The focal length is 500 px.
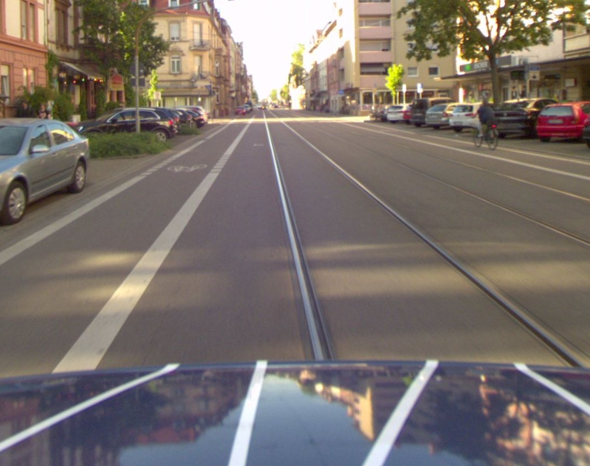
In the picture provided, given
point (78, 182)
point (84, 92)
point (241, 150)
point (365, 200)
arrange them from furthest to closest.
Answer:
point (84, 92), point (241, 150), point (78, 182), point (365, 200)

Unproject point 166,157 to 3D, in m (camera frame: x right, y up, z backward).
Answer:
(-4.53, 2.57, -17.11)

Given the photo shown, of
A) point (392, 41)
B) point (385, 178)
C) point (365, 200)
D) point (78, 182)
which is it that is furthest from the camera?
point (392, 41)

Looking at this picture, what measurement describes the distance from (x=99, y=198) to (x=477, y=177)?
7910 mm

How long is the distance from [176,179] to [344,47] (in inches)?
2327

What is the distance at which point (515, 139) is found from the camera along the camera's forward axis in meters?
20.8

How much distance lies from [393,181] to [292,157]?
5.21m

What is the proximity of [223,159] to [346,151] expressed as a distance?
4.21 metres

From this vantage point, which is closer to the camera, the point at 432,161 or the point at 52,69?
the point at 432,161

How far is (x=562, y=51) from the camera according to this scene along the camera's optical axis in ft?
94.8

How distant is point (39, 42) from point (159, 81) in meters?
31.1

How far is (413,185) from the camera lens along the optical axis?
10123 millimetres

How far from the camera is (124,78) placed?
32.0m

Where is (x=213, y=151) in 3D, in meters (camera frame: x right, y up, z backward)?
(-3.13, 3.04, -18.62)

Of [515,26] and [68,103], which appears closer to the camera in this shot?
[515,26]

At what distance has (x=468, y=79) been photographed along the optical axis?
137ft

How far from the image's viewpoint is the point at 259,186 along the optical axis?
33.6 ft

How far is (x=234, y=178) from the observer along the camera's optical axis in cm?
1147

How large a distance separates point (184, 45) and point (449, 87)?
31.4 metres

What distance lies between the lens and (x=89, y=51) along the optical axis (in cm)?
2875

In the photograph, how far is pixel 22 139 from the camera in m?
7.90

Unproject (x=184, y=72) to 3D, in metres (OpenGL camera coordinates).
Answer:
(-12.96, 18.43, -55.47)
